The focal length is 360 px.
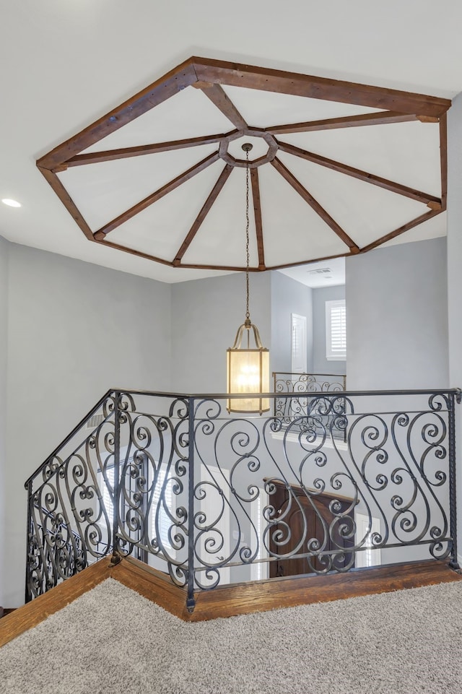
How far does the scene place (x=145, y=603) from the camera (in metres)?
1.71

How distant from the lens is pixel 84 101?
2127 millimetres

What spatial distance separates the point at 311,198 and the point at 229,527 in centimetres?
529

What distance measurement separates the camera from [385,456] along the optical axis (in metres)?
1.95

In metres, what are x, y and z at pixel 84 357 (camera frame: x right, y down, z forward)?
(-2.23, 0.15, 5.46)

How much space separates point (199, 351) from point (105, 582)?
4.86 meters

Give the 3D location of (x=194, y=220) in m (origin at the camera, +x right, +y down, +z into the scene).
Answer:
(-0.41, -1.43, 4.06)

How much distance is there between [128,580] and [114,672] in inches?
24.1

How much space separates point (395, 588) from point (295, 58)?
107 inches

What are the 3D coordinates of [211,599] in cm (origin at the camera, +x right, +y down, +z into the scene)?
(-9, 120, 171)

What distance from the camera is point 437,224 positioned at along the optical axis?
388cm

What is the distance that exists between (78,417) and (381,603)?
4.70 metres

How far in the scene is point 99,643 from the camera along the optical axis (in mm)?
1448

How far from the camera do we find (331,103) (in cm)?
223

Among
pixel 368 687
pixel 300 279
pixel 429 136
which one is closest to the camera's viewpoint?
pixel 368 687

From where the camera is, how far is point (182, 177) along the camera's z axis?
126 inches

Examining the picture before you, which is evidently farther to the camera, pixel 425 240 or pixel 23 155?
pixel 425 240

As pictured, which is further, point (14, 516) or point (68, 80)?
point (14, 516)

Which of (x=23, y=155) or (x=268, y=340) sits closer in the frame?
(x=23, y=155)

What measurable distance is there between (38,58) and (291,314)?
5.44 meters

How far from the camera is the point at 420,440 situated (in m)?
4.20

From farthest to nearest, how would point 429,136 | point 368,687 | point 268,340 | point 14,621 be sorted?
point 268,340, point 429,136, point 14,621, point 368,687

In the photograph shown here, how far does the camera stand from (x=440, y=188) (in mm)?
3051
